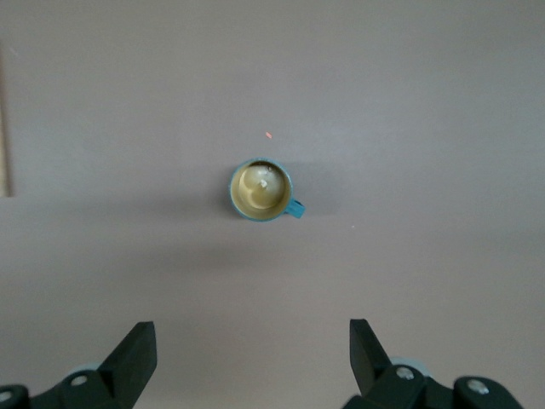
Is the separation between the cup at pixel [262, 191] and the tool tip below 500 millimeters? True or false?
True.
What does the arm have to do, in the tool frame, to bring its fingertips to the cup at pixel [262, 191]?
4 millimeters left / 41 millimeters up / 360 millimeters forward.
